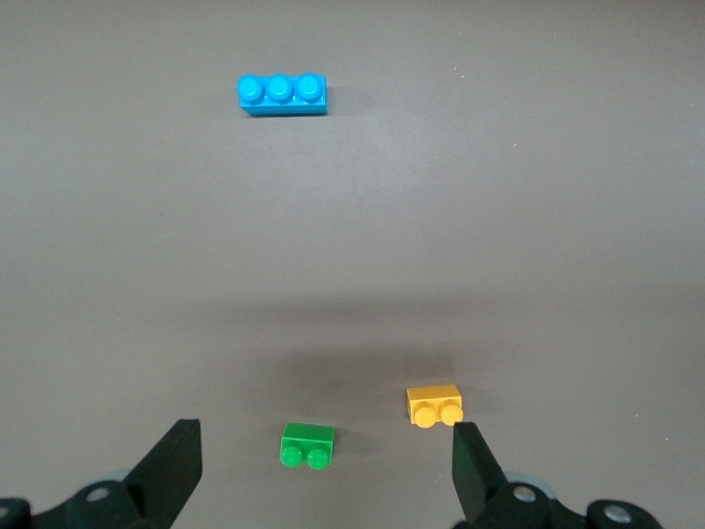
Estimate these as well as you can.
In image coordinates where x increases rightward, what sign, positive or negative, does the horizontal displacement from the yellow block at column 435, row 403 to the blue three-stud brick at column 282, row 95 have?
Negative.
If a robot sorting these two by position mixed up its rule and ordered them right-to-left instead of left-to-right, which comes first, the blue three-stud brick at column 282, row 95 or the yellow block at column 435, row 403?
The yellow block.
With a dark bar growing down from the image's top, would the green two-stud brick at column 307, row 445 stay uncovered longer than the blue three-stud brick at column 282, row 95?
Yes.
